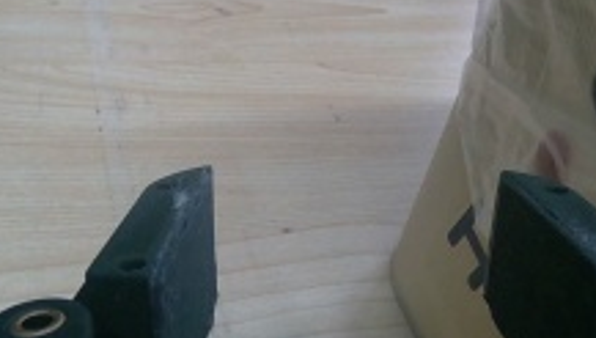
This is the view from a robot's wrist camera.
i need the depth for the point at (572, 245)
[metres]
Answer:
0.078 m from the camera.
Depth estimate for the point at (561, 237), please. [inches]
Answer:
Maybe 3.1 in.
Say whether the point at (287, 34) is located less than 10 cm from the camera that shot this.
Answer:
Nope
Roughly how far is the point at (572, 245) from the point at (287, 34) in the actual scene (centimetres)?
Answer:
I get 23.7 cm.
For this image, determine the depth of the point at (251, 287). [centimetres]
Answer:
Approximately 18.8 cm.
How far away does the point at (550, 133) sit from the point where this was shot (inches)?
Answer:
The depth is 4.7 in.
